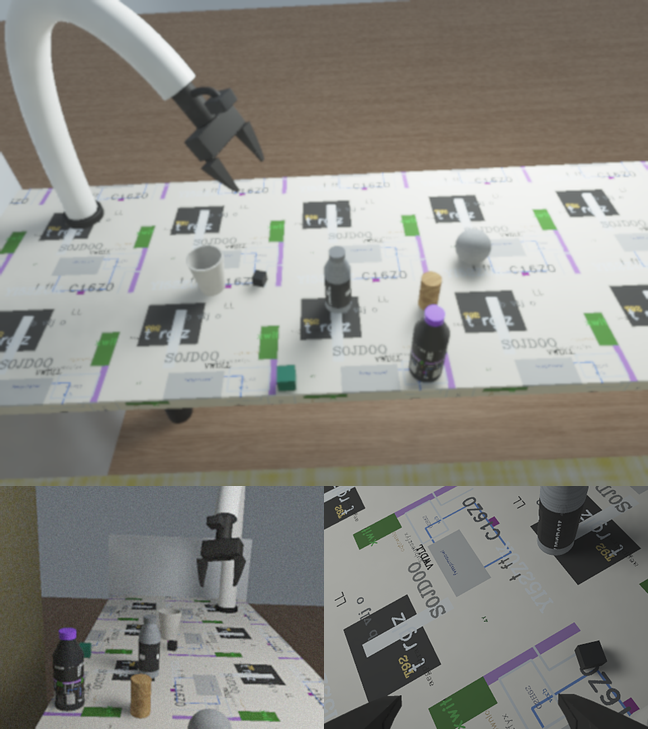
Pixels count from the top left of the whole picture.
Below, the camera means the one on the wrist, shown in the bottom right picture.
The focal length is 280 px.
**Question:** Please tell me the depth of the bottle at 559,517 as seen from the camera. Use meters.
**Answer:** It's roughly 0.309 m from the lens.

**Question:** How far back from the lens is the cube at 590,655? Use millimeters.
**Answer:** The camera is 300 mm from the cube at 590,655.

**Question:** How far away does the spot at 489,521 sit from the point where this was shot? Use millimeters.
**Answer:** Maybe 415 mm.

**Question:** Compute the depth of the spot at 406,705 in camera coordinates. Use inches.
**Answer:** It's about 13.0 in away.

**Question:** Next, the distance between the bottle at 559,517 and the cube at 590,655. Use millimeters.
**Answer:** Best guess: 154 mm.

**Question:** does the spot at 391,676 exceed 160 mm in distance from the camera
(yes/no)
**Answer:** yes

